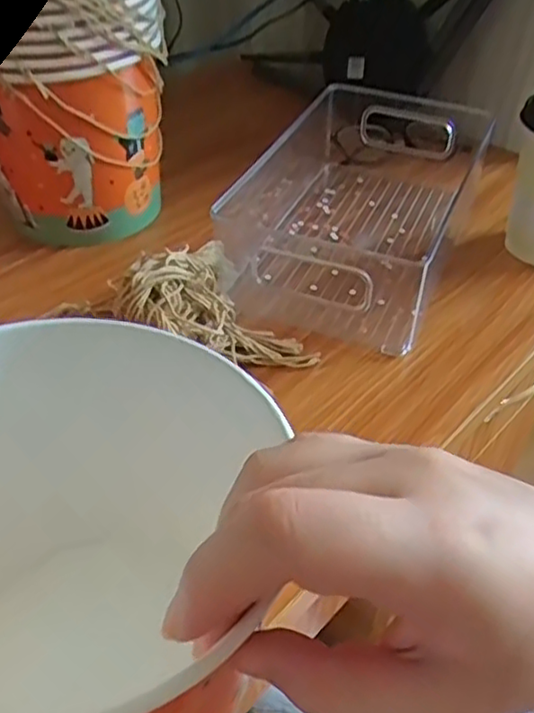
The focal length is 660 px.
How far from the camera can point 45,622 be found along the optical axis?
0.31m

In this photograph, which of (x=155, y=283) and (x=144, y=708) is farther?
(x=155, y=283)

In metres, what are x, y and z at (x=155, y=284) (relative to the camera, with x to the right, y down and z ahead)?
(-0.065, -0.040, 0.396)

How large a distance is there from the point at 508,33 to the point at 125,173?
41.2 centimetres

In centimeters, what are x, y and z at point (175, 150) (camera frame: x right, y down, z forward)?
(-11.8, -26.3, 91.6)

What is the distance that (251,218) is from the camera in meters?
0.59

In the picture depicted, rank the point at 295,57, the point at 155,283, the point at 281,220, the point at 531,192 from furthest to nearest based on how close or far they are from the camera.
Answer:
1. the point at 295,57
2. the point at 281,220
3. the point at 531,192
4. the point at 155,283

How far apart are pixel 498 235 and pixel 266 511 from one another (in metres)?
0.50

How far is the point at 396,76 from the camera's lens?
719 millimetres

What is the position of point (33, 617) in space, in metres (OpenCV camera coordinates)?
(-0.113, 0.126, 0.309)

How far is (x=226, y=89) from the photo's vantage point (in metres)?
0.91

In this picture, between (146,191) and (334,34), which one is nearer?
(146,191)

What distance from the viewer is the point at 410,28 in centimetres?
70.0

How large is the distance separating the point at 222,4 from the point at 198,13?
0.151 ft

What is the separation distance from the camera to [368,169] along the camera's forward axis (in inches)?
26.77

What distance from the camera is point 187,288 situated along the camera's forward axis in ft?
1.35

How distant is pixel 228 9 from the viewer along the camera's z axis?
34.15 inches

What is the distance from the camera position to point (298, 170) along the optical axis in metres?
0.65

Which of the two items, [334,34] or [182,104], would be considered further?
[182,104]

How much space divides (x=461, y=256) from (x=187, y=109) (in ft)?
1.74

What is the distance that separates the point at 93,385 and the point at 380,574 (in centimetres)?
21.8

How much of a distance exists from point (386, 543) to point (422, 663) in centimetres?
4.8

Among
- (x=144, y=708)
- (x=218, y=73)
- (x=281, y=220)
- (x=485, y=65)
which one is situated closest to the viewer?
(x=144, y=708)
